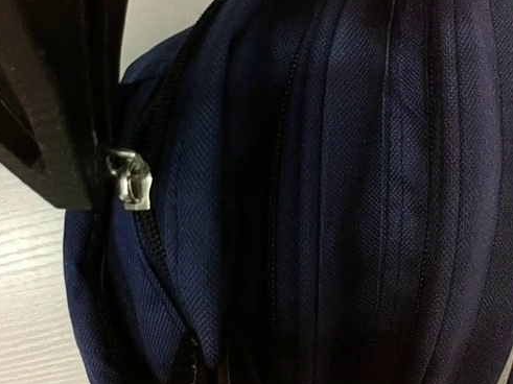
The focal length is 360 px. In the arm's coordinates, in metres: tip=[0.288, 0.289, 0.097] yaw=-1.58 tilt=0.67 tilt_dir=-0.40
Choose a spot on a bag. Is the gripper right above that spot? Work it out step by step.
Bag: at (363, 173)
Going straight down, the gripper lands at: (170, 282)
Gap right in the image ~ 0.031 m
Gap up in the image ~ 0.047 m
Image right, in the arm's axes = (cos(yaw), sin(yaw)) = (cos(-1.58), sin(-1.58)) = (-0.009, -1.000)
Image up, in the arm's axes = (-sin(yaw), cos(yaw)) = (1.000, -0.009)
Move = gap right * image right + gap up * image up = 0.031 * (-0.009, -1.000) + 0.047 * (1.000, -0.009) = (0.047, -0.031) m
Goal = tip + move = (0.288, 0.289) + (0.047, -0.031) = (0.335, 0.258) m
Length of the move = sqrt(0.047**2 + (-0.031)**2) = 0.056 m
Lined up (within 0.02 m)? 0.056 >= 0.02, so no
